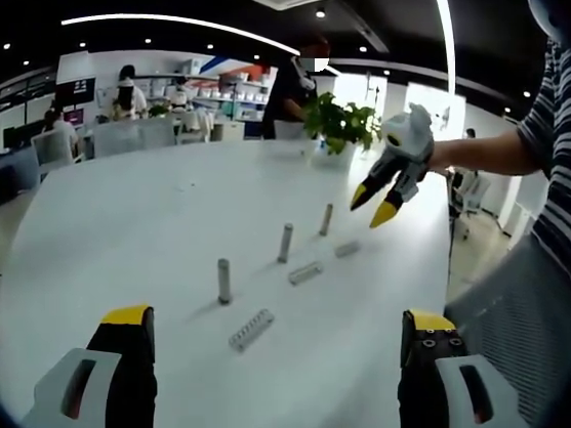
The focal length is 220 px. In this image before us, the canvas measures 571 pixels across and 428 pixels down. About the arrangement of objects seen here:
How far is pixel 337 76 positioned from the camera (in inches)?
190.25

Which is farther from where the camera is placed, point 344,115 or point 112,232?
point 344,115

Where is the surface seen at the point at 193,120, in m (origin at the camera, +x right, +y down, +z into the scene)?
(-1.184, -1.203, 2.429)

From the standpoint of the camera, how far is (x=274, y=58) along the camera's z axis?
15.281ft

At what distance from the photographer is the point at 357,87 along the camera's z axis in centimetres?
460.0

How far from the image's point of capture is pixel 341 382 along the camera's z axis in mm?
148

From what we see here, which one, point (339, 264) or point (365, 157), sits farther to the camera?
point (365, 157)

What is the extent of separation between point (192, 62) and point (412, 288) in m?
5.605

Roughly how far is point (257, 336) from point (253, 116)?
489.7cm

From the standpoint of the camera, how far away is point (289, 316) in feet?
0.713

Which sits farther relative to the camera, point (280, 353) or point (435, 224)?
point (435, 224)

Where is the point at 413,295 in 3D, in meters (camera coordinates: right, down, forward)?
(0.185, 0.118, 0.258)

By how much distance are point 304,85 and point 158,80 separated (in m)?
4.265

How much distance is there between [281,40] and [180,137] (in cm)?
354.4

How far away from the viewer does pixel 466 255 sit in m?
2.041

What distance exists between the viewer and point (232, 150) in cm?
100.0

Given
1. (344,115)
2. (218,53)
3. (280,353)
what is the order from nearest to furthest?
(280,353) < (344,115) < (218,53)

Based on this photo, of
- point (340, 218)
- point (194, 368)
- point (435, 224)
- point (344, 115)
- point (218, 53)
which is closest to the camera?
point (194, 368)

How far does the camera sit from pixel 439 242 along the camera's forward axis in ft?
1.349

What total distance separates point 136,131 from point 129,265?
0.933 metres

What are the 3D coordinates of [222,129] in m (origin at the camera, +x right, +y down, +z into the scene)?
(-0.899, -1.215, 2.871)

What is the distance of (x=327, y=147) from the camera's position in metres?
0.873

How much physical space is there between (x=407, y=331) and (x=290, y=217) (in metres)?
0.355
